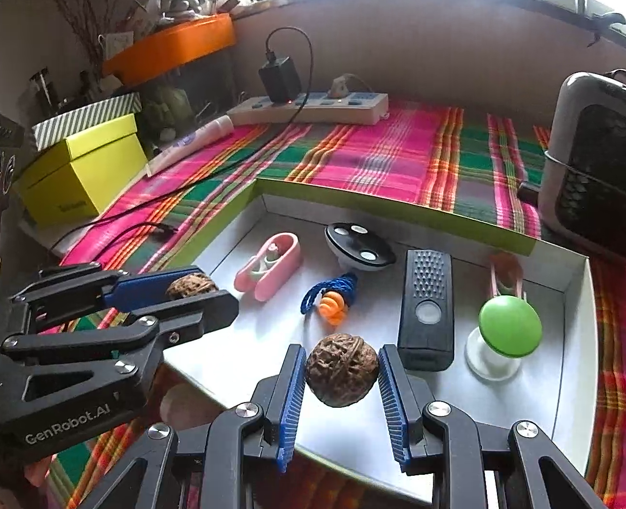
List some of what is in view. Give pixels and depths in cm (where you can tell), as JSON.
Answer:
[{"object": "yellow-green box", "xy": [81, 172]}, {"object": "black disc", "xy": [359, 246], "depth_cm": 17.3}, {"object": "green-topped stand", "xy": [510, 327], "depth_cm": 10.8}, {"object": "black remote-like block", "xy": [426, 310], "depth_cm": 13.3}, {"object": "pink clip", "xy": [269, 266], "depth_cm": 18.6}]

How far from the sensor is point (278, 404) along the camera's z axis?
0.080 meters

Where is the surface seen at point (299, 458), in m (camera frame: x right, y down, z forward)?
(-0.008, 0.093, 0.113)

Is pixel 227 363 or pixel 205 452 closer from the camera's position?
pixel 205 452

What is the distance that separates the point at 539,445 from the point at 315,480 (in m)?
0.098

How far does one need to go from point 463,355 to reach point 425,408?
0.078m

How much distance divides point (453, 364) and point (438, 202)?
0.137 metres

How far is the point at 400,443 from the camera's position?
6.5 centimetres

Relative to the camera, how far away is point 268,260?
0.626 feet

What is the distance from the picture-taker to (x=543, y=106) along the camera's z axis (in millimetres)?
329

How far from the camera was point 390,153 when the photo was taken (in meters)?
0.293

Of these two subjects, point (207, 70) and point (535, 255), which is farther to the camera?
point (207, 70)

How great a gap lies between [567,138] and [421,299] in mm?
151

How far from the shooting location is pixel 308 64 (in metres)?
0.479

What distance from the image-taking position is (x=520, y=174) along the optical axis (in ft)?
0.784

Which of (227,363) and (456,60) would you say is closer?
(227,363)

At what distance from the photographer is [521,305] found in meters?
0.113

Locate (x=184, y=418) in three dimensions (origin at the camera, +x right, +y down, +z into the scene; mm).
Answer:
(-63, 76, 116)
